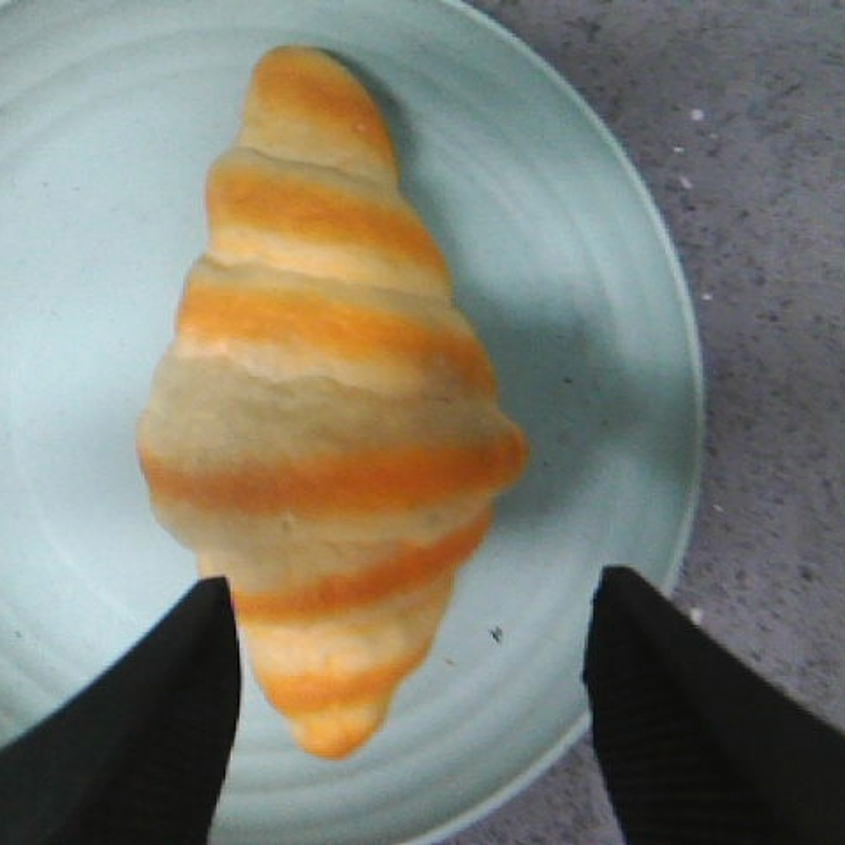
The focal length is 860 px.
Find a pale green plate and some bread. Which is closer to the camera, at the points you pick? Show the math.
Pale green plate: pixel (32, 157), depth ≈ 19.8 cm
Bread: pixel (330, 448), depth ≈ 16.8 cm
Comparison: 16.8 < 19.8
Closer to the camera: bread
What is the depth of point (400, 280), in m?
0.18
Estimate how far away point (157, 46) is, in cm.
20.1
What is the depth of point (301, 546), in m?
0.17
